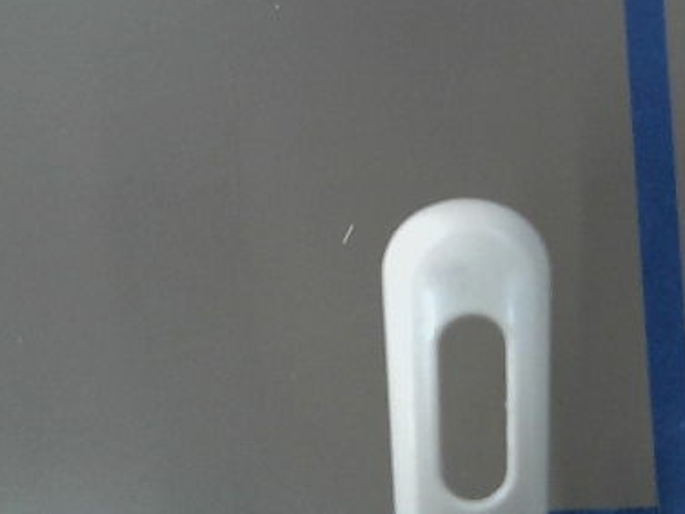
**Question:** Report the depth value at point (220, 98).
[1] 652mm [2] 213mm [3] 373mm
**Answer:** [2] 213mm

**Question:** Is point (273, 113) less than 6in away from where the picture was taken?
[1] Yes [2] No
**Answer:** [2] No

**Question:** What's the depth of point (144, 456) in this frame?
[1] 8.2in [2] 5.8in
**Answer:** [1] 8.2in

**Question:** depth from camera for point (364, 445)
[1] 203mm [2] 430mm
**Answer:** [1] 203mm

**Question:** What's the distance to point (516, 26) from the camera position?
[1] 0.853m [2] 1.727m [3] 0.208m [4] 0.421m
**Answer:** [3] 0.208m

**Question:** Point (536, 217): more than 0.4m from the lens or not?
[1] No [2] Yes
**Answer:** [1] No

